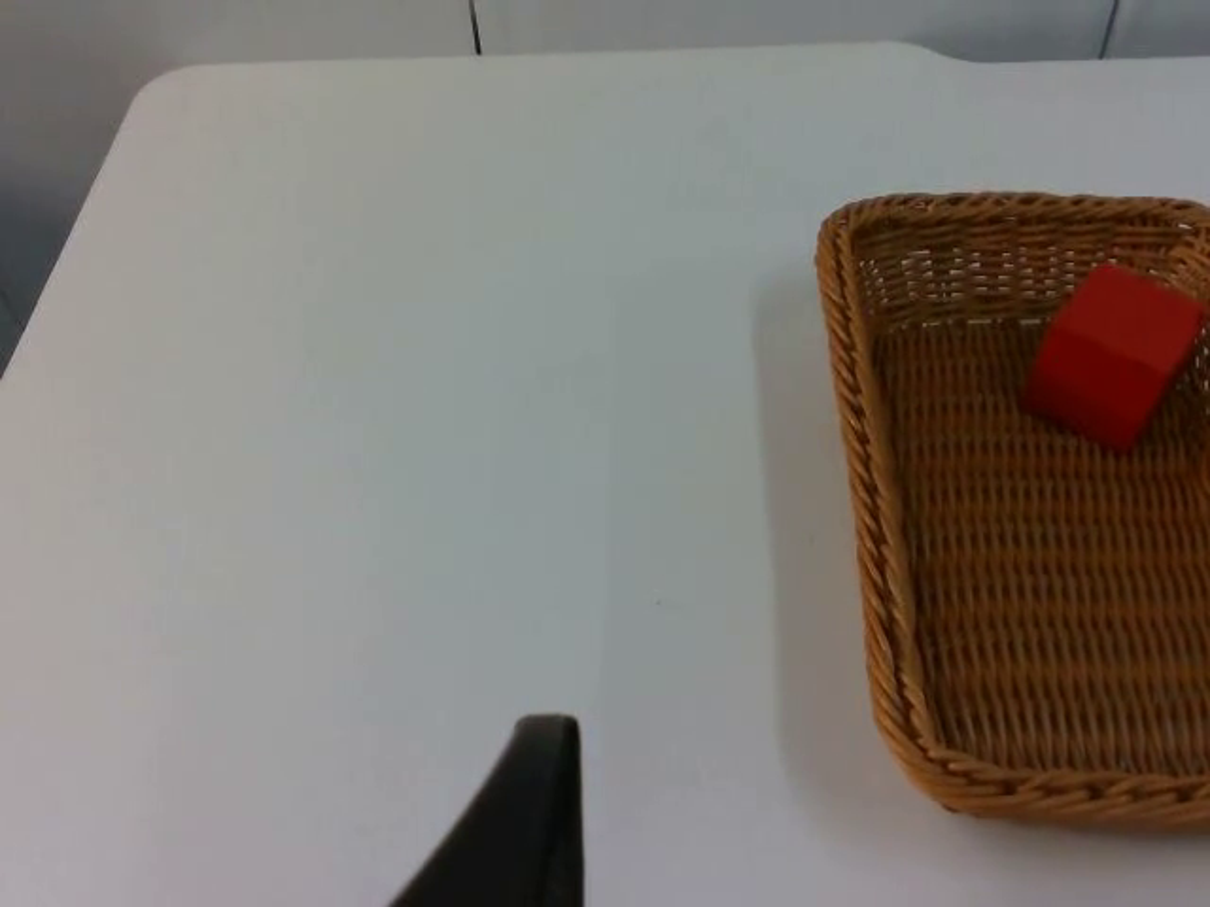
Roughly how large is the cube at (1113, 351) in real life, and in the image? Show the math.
Actual size ≈ 6.6 cm
Edges: (1078, 430), (1146, 281)
Apparent size = √((1146 − 1078)² + (430 − 281)²) = 164 px
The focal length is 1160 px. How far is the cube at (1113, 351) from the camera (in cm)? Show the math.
Depth = focal length × actual size / apparent size = 1160 × 6.6 / 164 = 46.7 cm
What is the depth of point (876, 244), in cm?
52.7
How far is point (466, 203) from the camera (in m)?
0.64
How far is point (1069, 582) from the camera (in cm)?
45.0
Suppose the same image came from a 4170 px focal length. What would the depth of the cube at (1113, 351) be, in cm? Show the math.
Depth = focal length × actual size / apparent size = 4170 × 6.6 / 164 = 167.8 cm
